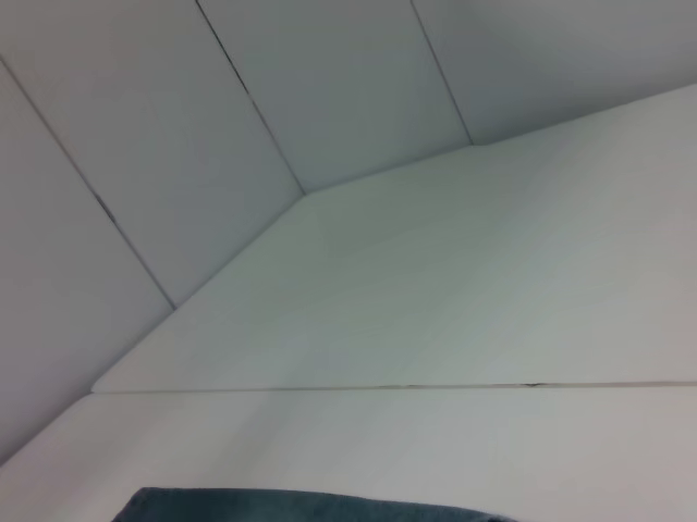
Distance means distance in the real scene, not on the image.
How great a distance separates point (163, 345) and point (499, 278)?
533 millimetres

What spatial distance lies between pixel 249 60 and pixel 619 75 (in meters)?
0.630

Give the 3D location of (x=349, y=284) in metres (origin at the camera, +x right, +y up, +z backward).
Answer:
(-0.007, -0.027, -0.836)

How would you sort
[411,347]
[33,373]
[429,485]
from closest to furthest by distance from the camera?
[429,485] → [411,347] → [33,373]

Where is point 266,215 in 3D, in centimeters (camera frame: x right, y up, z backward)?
(-16.8, 9.0, -125.2)

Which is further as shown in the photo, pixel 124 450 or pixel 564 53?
pixel 564 53

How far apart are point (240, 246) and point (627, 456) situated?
89.1 cm

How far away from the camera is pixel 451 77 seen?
103.3 cm

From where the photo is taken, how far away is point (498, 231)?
2.507ft

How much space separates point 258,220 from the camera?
123.8 cm

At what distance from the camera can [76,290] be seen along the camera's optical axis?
0.975 m

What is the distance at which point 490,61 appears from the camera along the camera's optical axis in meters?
0.988

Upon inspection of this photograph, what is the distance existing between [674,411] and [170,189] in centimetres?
87.9

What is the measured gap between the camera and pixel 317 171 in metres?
1.277

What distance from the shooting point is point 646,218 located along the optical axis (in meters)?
0.634

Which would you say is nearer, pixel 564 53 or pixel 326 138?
pixel 564 53

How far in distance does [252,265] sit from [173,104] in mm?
305

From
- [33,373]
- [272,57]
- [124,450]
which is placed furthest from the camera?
[272,57]

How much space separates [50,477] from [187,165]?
1.827 ft

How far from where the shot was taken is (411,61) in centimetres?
105.1

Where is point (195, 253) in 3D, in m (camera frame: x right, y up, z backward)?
(-0.272, 0.015, -1.128)

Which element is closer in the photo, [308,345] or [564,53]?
[308,345]

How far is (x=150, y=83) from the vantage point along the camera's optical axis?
109.1cm
